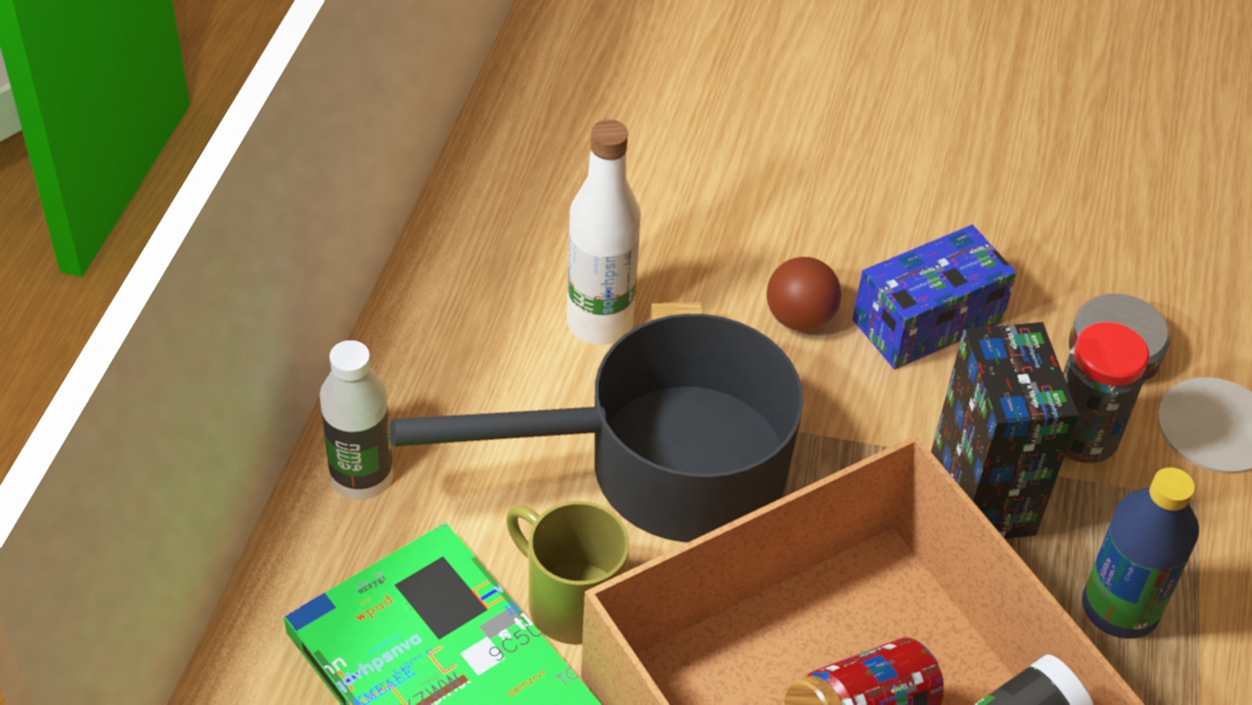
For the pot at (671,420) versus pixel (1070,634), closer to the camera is pixel (1070,634).
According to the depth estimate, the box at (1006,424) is 1.50 m from the camera.
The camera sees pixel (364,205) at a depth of 1.69 m.
